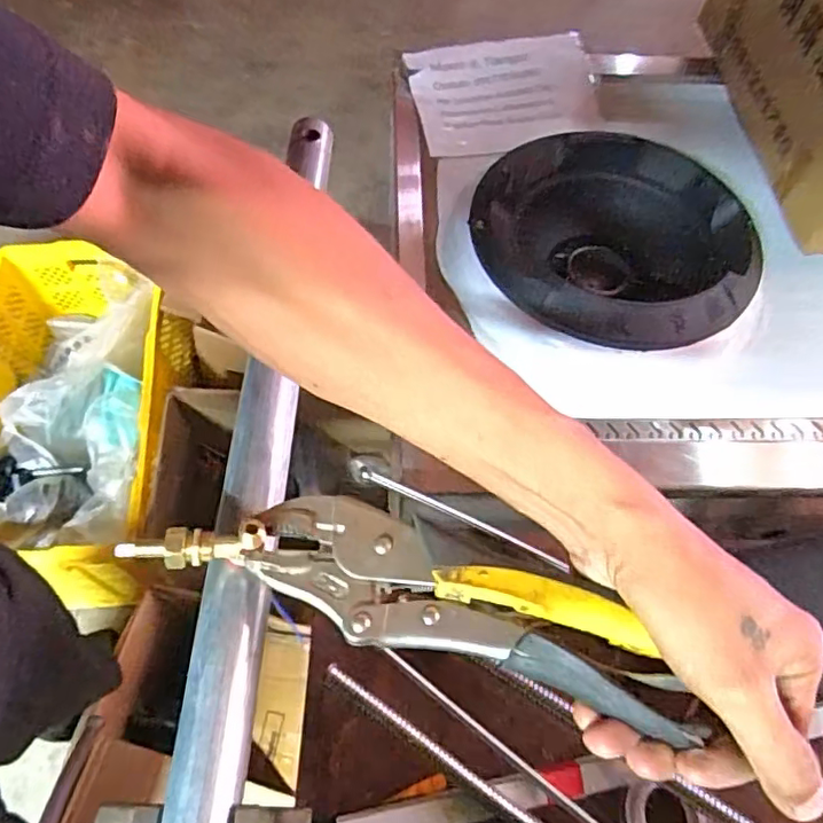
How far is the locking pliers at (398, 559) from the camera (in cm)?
28.2
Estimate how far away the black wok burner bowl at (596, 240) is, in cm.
88.8
